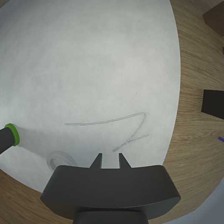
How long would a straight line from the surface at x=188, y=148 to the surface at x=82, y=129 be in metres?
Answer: 1.603 metres.
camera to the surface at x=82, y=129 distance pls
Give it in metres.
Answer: 0.251 metres.
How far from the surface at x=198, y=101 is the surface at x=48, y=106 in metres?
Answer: 1.539 metres.
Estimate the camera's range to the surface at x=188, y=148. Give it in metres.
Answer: 1.168 metres.
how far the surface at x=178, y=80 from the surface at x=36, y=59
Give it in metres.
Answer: 0.397 metres.
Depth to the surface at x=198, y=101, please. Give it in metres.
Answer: 1.027 metres.
